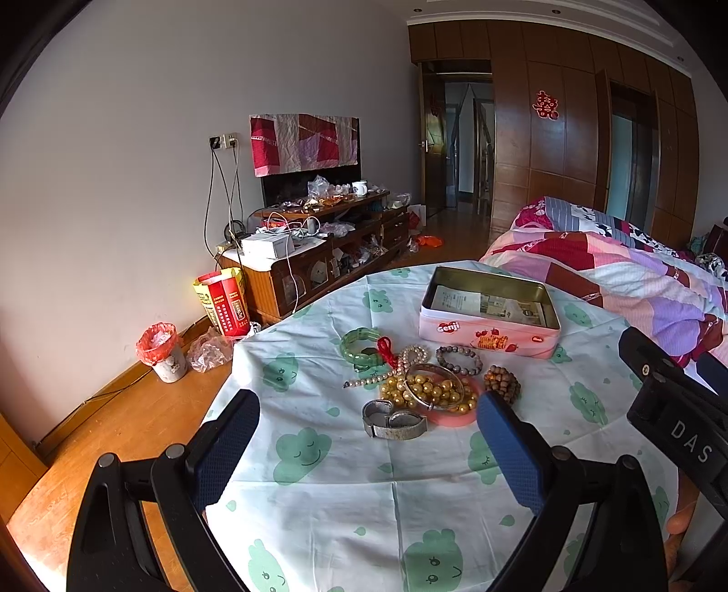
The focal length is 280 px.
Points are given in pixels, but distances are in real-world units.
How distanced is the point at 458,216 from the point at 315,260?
2.810 metres

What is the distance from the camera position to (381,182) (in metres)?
2.411

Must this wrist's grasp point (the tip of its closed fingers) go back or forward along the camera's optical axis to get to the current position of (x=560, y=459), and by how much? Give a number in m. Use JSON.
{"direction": "back", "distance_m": 0.071}

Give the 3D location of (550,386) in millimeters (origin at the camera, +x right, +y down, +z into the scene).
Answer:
(221, 88, 278)

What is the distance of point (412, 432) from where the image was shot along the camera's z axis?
0.241 m

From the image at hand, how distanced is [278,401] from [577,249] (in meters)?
0.984

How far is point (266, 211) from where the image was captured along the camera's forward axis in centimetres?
144.8

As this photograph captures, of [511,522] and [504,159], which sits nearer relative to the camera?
[511,522]

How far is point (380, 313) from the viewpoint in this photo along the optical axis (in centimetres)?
42.6

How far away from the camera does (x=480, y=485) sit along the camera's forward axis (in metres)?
0.193

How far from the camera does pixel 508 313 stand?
1.366ft

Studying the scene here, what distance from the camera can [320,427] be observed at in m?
0.252

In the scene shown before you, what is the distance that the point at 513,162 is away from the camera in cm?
241.2

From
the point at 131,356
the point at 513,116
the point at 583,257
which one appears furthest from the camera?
the point at 513,116

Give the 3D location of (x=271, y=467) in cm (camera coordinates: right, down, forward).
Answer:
(-8.2, 13.3, 20.6)

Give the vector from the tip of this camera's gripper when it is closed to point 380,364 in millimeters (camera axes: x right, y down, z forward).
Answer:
(16, 27, 206)

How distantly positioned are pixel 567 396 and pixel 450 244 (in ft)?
8.000

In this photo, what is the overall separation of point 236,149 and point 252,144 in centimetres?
14.8

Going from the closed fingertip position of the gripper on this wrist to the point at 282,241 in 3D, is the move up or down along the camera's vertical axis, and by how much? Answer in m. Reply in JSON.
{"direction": "up", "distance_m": 0.353}

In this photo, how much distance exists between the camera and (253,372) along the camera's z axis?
304mm

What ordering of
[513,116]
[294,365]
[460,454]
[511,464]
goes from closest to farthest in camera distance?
[511,464] → [460,454] → [294,365] → [513,116]

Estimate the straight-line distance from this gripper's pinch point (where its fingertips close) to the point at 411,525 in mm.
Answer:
134

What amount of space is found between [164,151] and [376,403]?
147.0 centimetres

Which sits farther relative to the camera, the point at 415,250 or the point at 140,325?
the point at 415,250

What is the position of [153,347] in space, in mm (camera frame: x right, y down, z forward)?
(-995, 154, 1018)

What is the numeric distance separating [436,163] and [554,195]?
157.7 centimetres

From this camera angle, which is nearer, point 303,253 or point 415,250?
point 303,253
